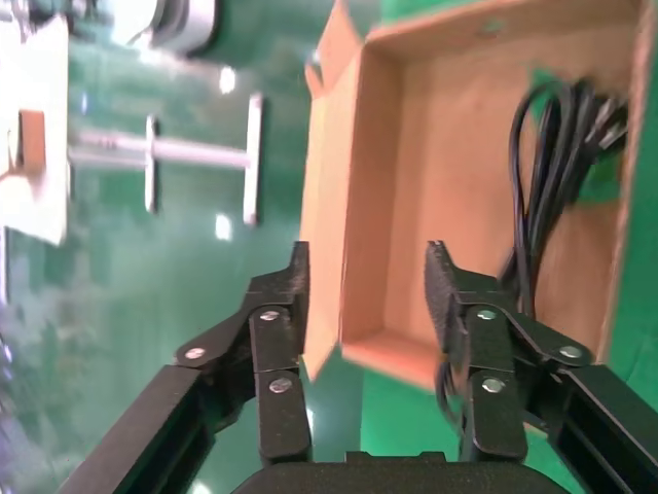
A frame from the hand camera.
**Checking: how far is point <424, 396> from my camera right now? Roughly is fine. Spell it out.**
Thirty-five centimetres

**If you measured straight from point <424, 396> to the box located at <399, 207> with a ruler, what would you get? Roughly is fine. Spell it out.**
Fifteen centimetres

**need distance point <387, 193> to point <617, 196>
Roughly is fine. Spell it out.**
Fifteen centimetres

